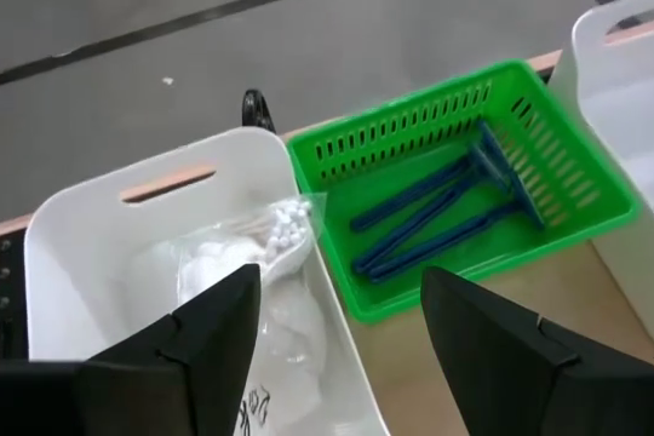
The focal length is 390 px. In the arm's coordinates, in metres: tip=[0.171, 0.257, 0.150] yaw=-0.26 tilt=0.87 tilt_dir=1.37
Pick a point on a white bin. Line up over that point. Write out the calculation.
White bin: pixel (99, 230)
Spot straight below the gripper: (339, 363)
Offset right in the picture ~ -0.138 m
Offset up in the picture ~ 0.071 m
Picture right, in the arm's axes = (cos(yaw), sin(yaw)) = (cos(-0.26), sin(-0.26)) = (0.966, -0.257)
Picture up, in the arm's axes = (-sin(yaw), cos(yaw)) = (0.257, 0.966)
Move = offset right * picture right + offset up * picture up = -0.138 * (0.966, -0.257) + 0.071 * (0.257, 0.966) = (-0.115, 0.104) m
Target = tip + move = (0.171, 0.257) + (-0.115, 0.104) = (0.056, 0.361) m
Length of the move = sqrt((-0.115)**2 + 0.104**2) = 0.155 m
Already lined up (within 0.02 m)? 0.155 >= 0.02, so no
